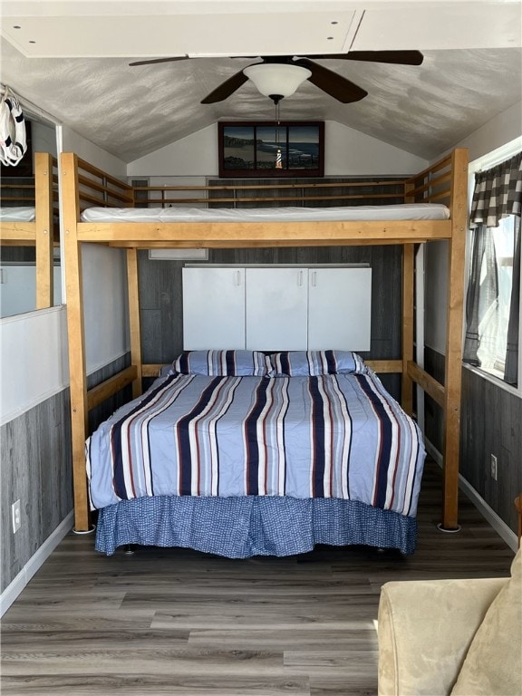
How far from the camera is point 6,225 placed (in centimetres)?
299

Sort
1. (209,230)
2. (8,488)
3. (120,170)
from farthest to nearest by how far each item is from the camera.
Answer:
(120,170) → (209,230) → (8,488)

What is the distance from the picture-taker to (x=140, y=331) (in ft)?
17.8

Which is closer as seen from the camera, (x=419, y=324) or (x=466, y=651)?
(x=466, y=651)

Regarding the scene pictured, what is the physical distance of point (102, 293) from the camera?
469 centimetres

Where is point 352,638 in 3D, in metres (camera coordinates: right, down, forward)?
(0.36, 1.13, 2.68)

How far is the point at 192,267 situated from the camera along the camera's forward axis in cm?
527

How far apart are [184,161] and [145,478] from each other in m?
2.86

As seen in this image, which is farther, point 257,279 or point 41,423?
point 257,279

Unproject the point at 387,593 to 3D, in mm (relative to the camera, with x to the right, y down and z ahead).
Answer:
(326, 632, 1778)

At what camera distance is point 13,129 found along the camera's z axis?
3061 mm

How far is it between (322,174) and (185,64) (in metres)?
1.75

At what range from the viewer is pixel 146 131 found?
15.4 ft

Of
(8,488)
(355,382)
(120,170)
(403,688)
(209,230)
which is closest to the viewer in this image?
(403,688)

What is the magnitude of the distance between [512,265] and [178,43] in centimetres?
223

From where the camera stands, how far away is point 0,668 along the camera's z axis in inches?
99.0

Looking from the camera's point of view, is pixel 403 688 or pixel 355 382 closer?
pixel 403 688

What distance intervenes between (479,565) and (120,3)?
2787 mm

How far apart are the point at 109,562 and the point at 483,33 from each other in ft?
9.10

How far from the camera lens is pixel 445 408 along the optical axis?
12.1 feet

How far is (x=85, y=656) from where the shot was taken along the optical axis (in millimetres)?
2576

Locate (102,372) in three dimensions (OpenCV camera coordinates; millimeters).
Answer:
(-1055, 166, 4602)

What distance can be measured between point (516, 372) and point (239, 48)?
212cm
